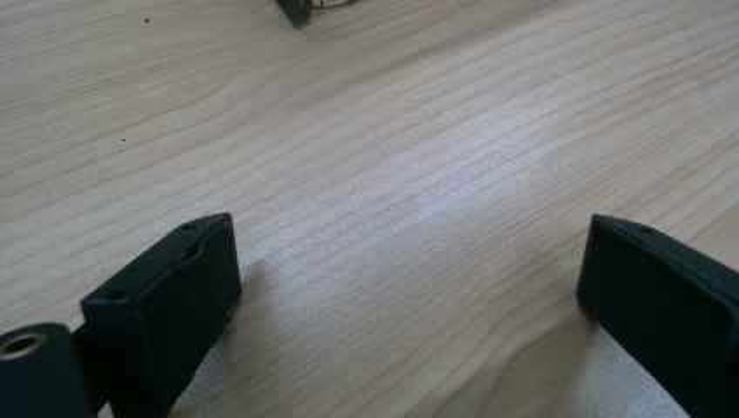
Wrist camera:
Judging by depth only, is the spot at pixel (119, 84) nearer to the viewer than the spot at pixel (323, 340)? (yes/no)
no

How far does the camera sit from the spot at pixel (84, 213)? No need to be exact.
around 11 centimetres

Could you estimate how far the spot at pixel (239, 227) is from the camera? No need to be exact.
around 11 centimetres

